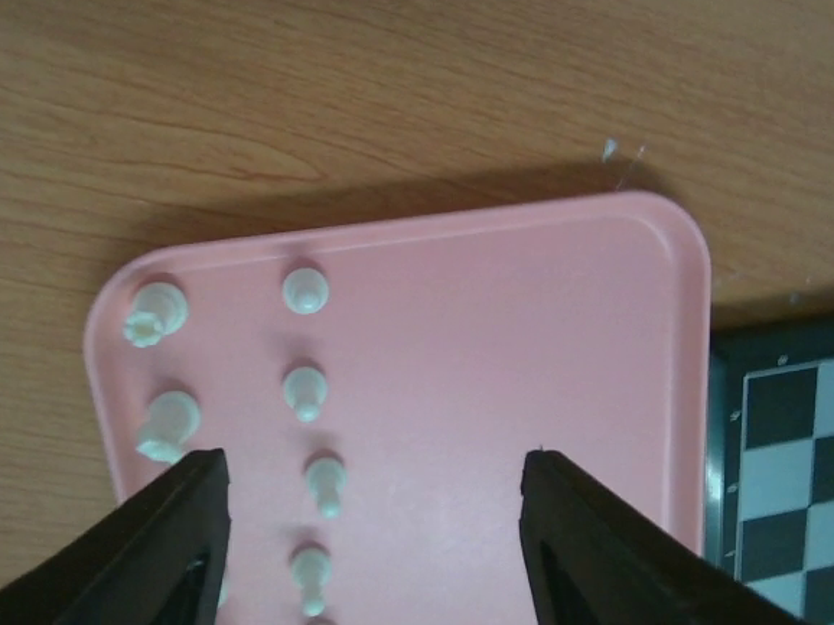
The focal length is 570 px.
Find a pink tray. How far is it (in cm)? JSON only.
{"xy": [479, 337], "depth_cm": 21.1}
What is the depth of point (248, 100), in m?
0.184
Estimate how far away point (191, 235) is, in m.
0.190
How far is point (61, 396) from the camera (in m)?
0.194
